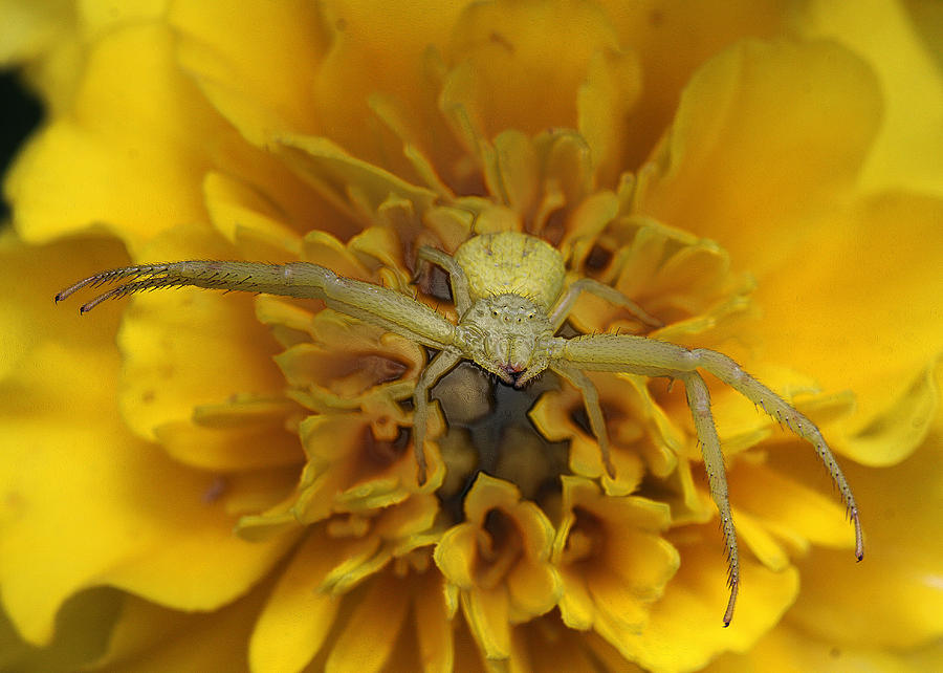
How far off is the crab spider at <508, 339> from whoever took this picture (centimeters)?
4.8 cm
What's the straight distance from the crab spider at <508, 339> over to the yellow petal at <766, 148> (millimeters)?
10 mm
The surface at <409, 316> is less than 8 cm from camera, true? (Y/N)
Y
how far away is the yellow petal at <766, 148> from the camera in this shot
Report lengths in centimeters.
4.3 cm
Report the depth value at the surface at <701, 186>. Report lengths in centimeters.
4.3 cm
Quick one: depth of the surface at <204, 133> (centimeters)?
4.3 cm
